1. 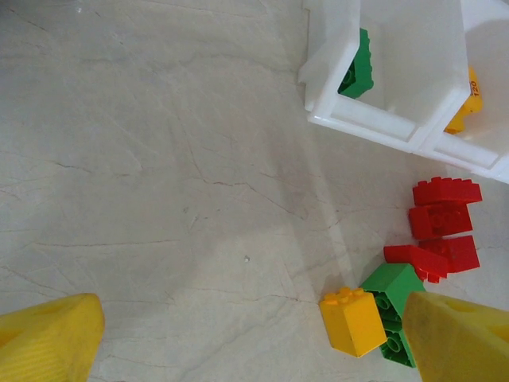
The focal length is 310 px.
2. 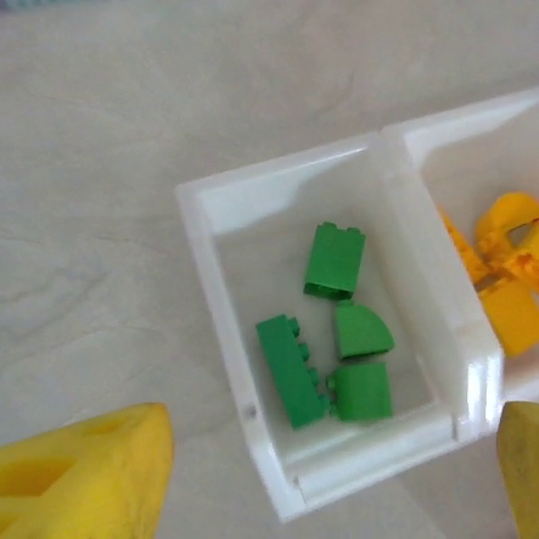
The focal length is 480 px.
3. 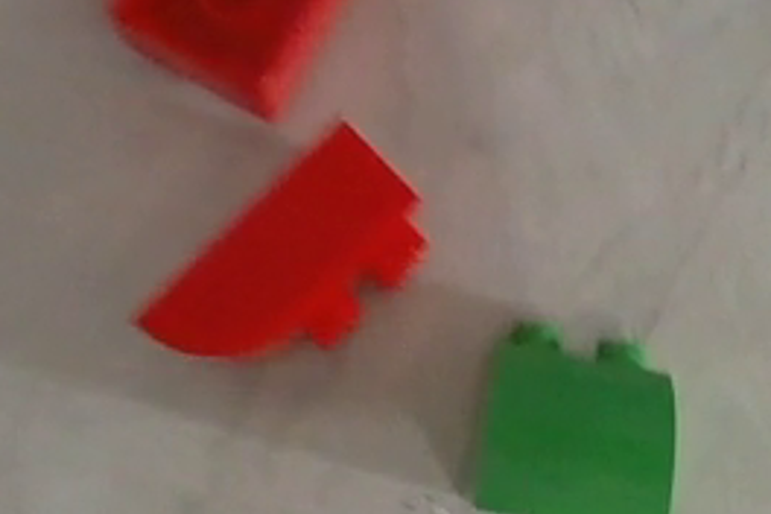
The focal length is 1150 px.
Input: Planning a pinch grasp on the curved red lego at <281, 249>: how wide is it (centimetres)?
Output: I'd estimate 2.5 cm.
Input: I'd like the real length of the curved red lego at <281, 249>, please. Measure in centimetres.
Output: My estimate is 4.2 cm.
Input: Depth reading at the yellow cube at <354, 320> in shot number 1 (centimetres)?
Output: I'd say 23.4 cm.
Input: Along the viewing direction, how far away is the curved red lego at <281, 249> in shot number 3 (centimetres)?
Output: The curved red lego at <281, 249> in shot number 3 sits about 18.5 cm away.
